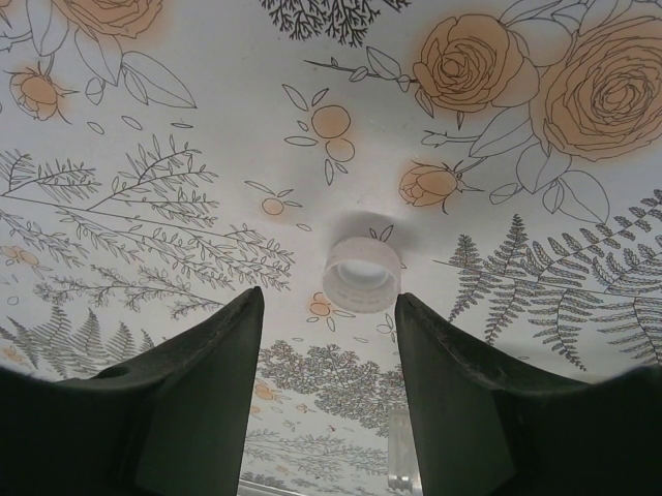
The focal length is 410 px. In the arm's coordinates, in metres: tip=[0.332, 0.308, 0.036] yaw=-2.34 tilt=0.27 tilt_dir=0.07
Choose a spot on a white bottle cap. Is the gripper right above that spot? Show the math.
White bottle cap: at (362, 273)
Going straight down, the gripper lands at: (337, 265)
Gap right in the picture ~ 0.010 m
Gap up in the picture ~ -0.006 m
Picture right, in the arm's axes = (cos(yaw), sin(yaw)) = (cos(-2.34), sin(-2.34)) = (-0.696, -0.718)
Picture up, in the arm's axes = (-sin(yaw), cos(yaw)) = (0.718, -0.696)
Move = gap right * picture right + gap up * picture up = 0.010 * (-0.696, -0.718) + (-0.006) * (0.718, -0.696) = (-0.011, -0.003) m
Target = tip + move = (0.332, 0.308) + (-0.011, -0.003) = (0.321, 0.305) m
Distance to move = sqrt((-0.011)**2 + (-0.003)**2) = 0.011 m
Lined up (within 0.02 m)? 0.011 < 0.02, so yes
